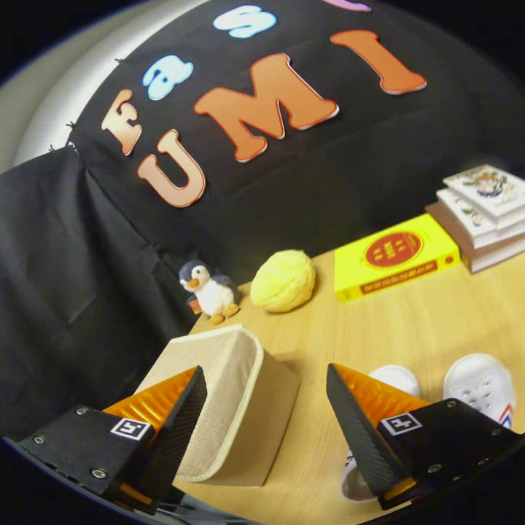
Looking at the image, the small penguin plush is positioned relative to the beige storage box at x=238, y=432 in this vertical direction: up.
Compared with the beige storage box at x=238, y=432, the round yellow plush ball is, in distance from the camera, farther.
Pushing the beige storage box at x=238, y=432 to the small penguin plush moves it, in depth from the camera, farther
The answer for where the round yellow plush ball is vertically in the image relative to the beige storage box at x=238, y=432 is up.
